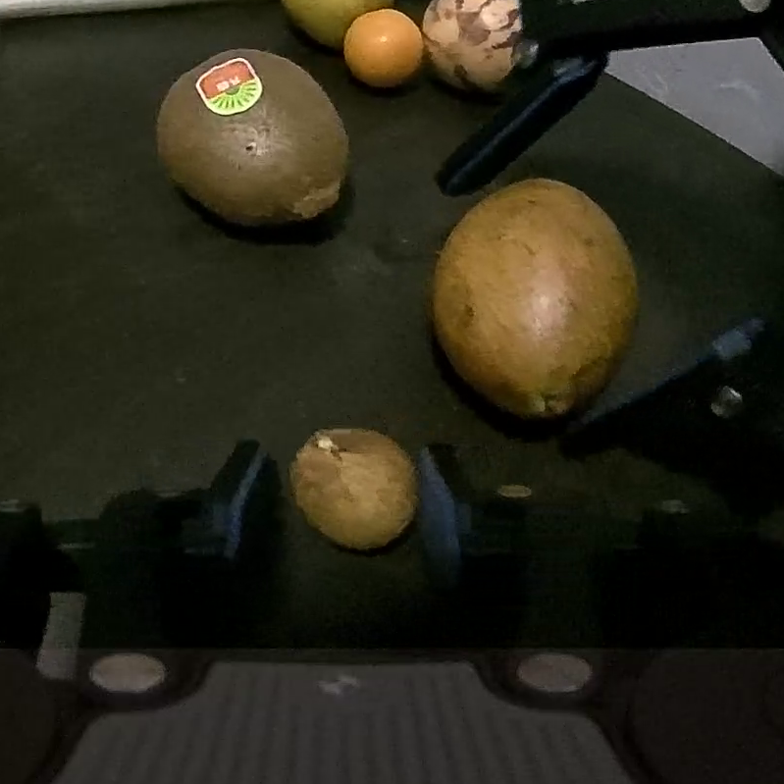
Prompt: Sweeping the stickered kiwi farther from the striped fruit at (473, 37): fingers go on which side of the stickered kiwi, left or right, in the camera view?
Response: right

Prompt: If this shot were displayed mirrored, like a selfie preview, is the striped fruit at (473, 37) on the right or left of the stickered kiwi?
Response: left

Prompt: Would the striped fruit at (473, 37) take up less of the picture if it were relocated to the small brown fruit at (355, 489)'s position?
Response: no

